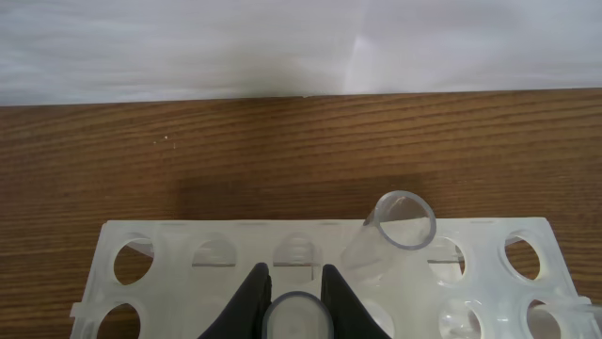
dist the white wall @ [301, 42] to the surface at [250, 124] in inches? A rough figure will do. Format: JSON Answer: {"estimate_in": 3}
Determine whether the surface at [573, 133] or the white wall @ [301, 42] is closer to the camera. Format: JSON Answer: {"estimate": "white wall @ [301, 42]"}
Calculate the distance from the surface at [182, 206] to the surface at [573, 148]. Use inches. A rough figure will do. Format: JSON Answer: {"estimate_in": 12}
